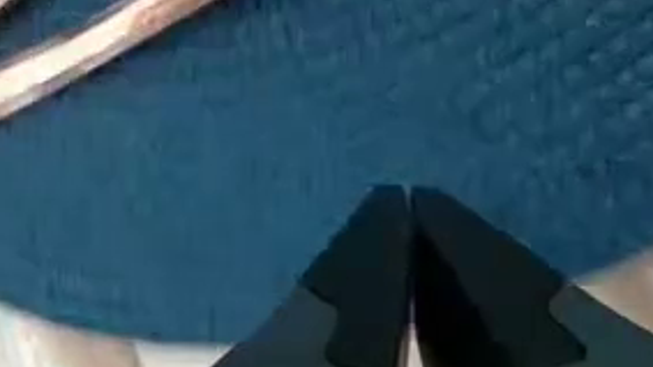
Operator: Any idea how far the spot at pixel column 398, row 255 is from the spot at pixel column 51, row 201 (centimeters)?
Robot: About 10.5cm.
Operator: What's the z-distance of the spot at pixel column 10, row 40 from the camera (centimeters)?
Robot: Approximately 16.4cm.
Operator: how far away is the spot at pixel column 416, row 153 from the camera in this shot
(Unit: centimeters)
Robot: Depth: 12.8cm.
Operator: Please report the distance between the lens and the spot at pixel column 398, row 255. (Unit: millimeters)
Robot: 82mm or so.
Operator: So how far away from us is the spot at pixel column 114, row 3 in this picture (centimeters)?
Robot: About 15.0cm from the camera.
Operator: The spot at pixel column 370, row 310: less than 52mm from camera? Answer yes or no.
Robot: No.
